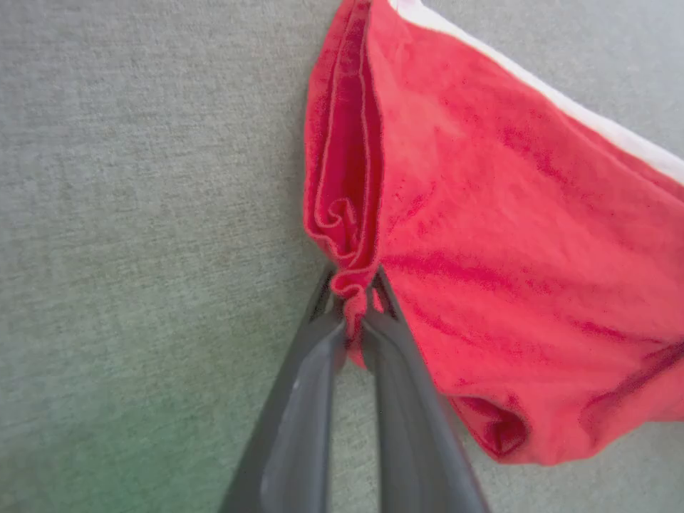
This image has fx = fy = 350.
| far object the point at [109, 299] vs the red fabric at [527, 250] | red fabric at [527, 250] |
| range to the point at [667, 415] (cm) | 18.8 |
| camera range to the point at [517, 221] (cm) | 15.9 |
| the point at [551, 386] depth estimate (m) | 0.150 |
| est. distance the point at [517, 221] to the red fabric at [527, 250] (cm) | 1.5 |
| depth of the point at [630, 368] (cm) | 17.7 |
